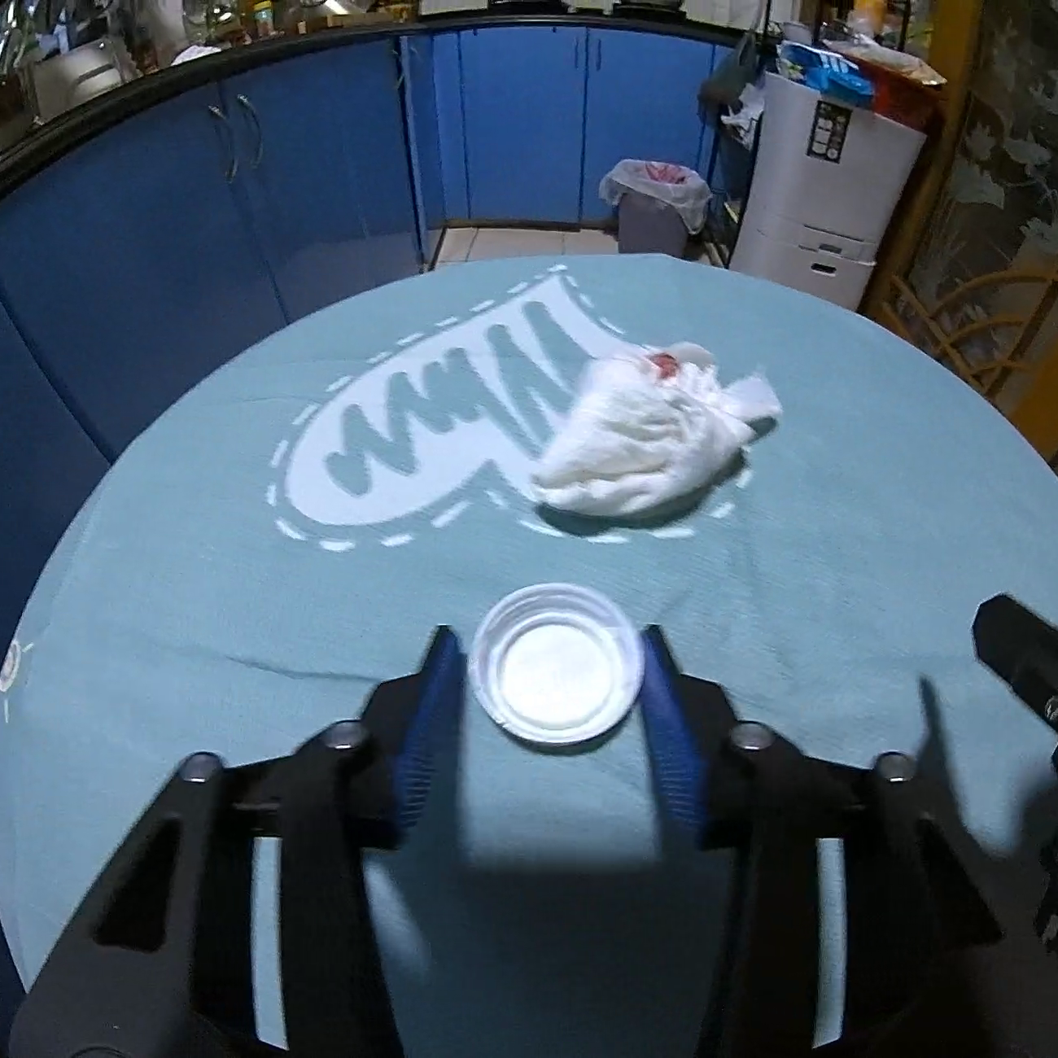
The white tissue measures 5 cm across.
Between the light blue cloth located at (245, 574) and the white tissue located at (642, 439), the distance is 13 cm.
